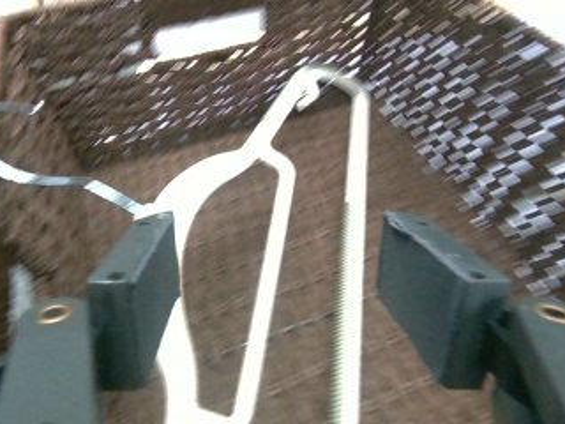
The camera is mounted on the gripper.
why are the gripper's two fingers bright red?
they aren't red, they're dark grey
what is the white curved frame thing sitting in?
a brown woven basket
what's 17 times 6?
102
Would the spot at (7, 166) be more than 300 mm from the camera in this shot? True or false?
False
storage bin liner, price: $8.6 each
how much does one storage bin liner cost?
$8.6
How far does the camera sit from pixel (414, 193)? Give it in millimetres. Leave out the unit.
281
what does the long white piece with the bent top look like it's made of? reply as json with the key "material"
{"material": "plastic"}
